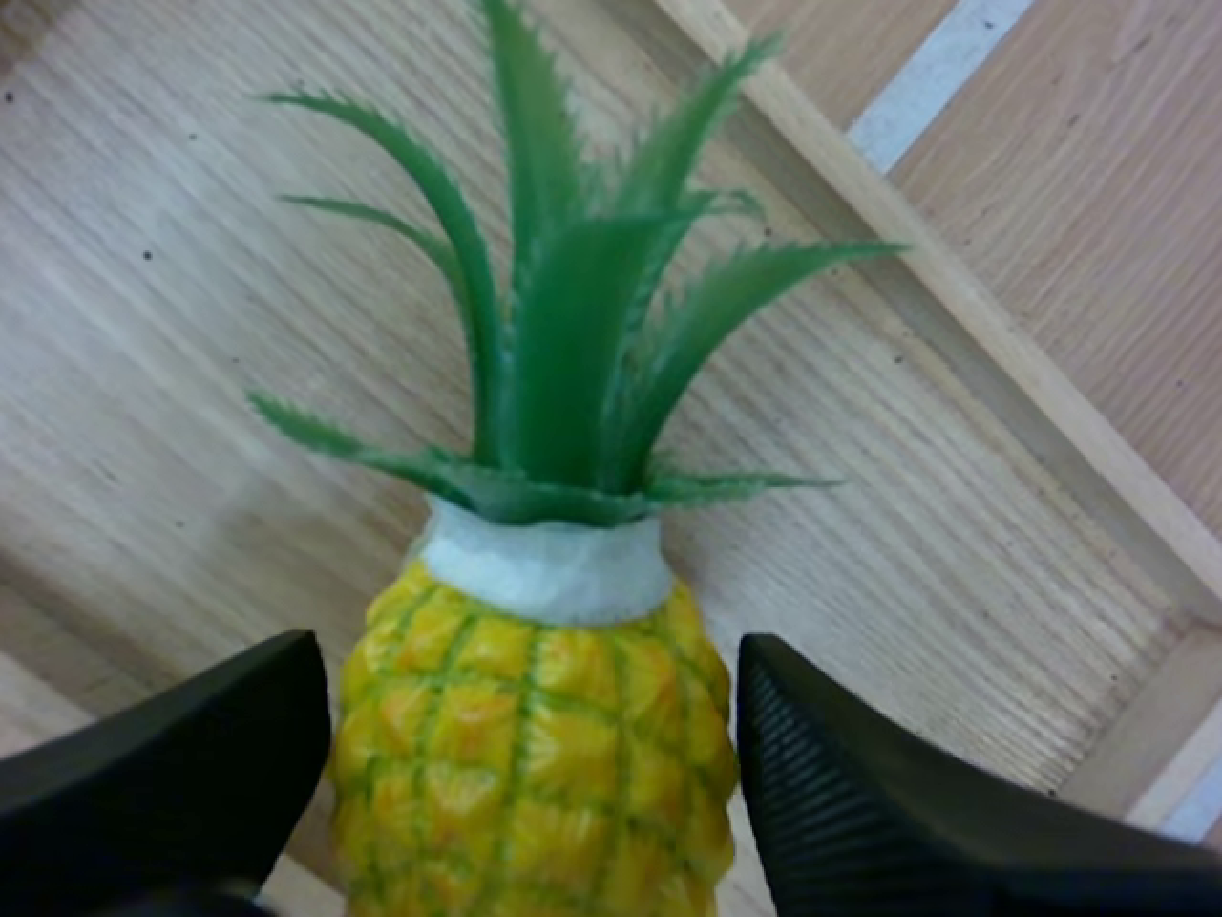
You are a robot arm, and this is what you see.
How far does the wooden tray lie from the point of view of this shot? 15.3 cm.
